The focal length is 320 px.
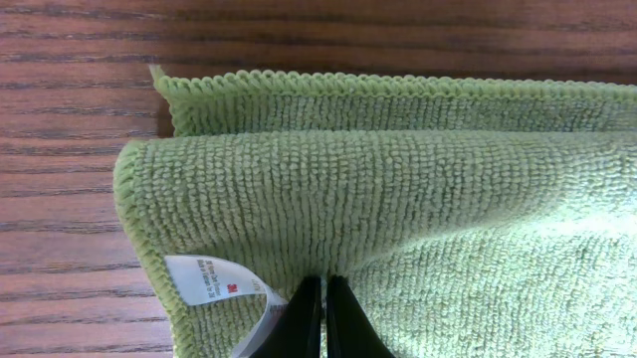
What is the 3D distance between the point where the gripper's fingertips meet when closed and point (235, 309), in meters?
0.024

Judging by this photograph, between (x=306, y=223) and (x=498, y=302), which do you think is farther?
(x=498, y=302)

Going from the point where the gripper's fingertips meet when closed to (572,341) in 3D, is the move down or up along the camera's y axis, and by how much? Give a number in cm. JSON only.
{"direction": "down", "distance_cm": 2.1}

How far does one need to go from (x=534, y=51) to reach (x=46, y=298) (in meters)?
0.148

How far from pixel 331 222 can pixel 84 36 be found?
0.227ft

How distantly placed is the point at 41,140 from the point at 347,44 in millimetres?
77

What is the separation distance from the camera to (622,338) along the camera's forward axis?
0.108m

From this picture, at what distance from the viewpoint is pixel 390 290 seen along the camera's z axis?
9.1cm

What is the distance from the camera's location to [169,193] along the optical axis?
6.7 cm

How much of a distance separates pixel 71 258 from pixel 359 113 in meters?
0.087

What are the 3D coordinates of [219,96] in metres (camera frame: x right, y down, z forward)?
(-0.023, -0.019, 0.072)

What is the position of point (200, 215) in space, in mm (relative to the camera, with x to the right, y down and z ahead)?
(-26, 8, 70)

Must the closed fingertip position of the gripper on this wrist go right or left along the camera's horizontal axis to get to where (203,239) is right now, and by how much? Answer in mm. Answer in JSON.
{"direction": "left", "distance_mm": 26}

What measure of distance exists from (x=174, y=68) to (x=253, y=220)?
0.130 feet

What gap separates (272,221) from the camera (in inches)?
2.90

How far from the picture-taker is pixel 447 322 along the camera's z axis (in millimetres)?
97

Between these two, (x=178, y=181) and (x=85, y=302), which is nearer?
(x=178, y=181)

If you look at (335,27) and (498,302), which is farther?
(498,302)

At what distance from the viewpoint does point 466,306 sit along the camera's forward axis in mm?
96

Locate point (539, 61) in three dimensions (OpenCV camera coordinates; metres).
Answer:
(0.055, -0.030, 0.080)

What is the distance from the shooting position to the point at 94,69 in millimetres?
73

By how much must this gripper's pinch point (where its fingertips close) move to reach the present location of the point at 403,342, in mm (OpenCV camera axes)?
(26, 16, 3)

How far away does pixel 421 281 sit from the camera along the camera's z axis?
0.297 ft

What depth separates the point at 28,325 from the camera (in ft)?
0.308
